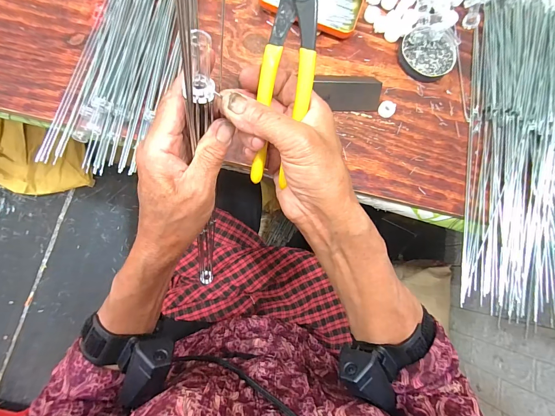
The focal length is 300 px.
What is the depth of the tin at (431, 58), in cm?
43.9
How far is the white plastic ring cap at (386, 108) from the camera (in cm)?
42.2
